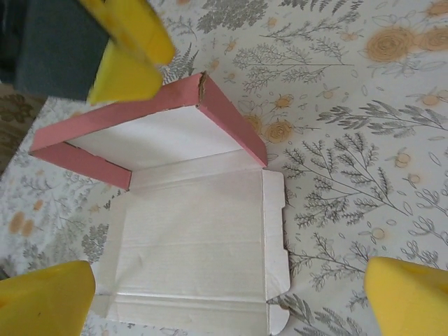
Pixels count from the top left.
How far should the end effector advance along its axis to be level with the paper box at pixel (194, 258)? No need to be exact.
15 cm

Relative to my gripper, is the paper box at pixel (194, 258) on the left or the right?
left

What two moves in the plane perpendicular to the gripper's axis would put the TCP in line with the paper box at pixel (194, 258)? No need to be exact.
3 cm left / 14 cm down

